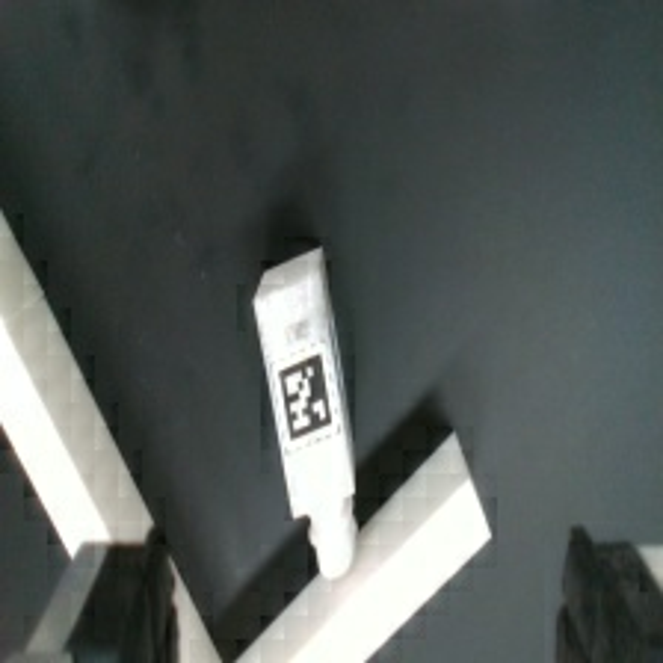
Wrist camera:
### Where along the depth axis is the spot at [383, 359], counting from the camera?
23.7 cm

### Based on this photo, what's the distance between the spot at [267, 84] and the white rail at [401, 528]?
13.4 cm

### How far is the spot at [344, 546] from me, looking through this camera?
22.9 cm

